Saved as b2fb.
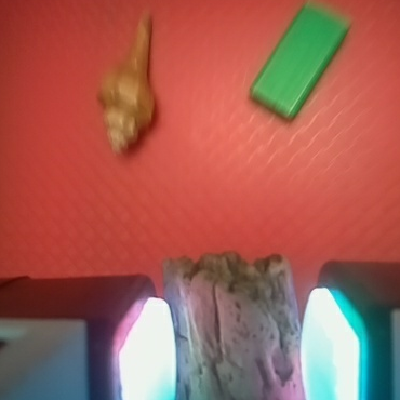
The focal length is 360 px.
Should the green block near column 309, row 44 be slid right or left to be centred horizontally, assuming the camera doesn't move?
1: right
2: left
2
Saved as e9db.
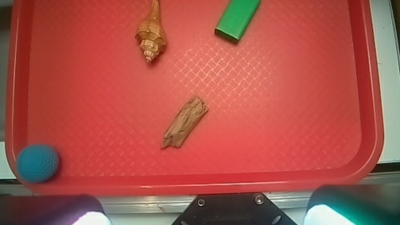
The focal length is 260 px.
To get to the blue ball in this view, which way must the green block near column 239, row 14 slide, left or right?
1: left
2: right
1
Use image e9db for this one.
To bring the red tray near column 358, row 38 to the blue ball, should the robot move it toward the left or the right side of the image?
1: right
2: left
2
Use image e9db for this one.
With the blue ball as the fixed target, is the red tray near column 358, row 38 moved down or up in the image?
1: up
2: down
2
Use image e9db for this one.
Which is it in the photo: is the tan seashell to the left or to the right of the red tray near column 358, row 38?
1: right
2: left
2
